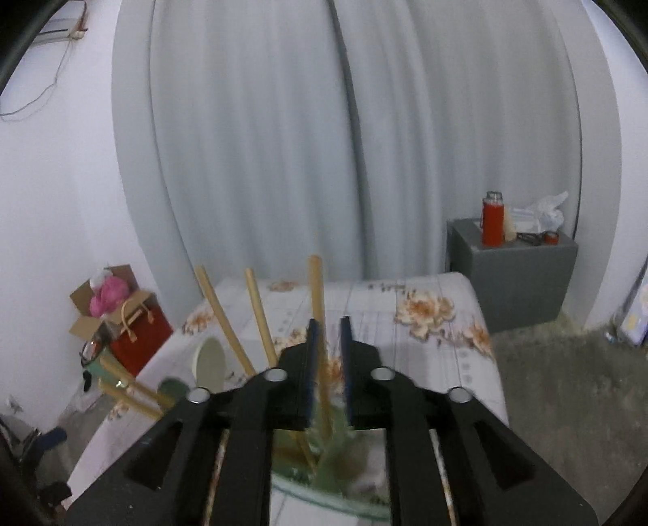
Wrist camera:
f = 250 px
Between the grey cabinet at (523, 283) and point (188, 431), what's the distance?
Around 1.061 m.
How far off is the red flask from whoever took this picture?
Around 0.727 m.
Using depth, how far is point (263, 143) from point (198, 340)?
Around 0.826 m.
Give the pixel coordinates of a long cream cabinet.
Not found.
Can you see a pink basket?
No.
